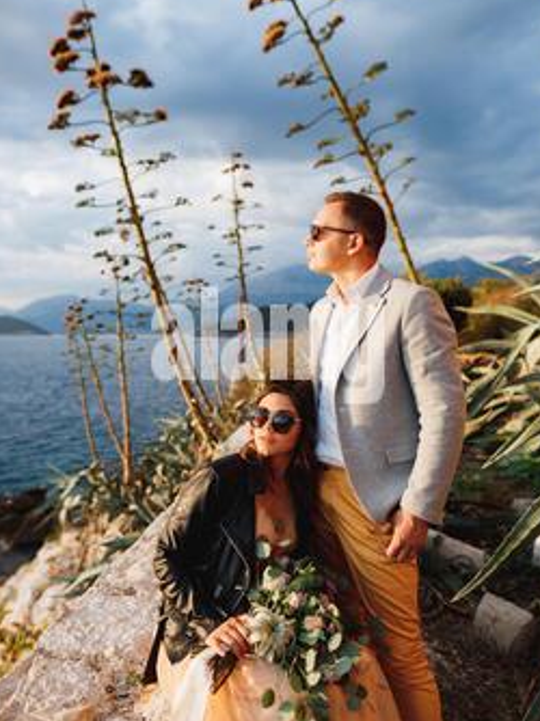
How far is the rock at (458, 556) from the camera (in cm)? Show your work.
Edges: (426, 541), (483, 565)
Actual span: about 32.8 cm
Span in the image = sqrt((483 - 426)^2 + (565 - 541)^2) = 62 px
Focal length: about 680 px
Depth = focal length * actual span / span in the image = 680 * 32.8 / 62 = 359.7 cm
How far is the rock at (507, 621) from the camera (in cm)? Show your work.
Edges: (474, 612), (531, 641)
Actual span: about 28.8 cm
Span in the image = sqrt((531 - 474)^2 + (641 - 612)^2) = 64 px
Depth = focal length * actual span / span in the image = 680 * 28.8 / 64 = 306.0 cm
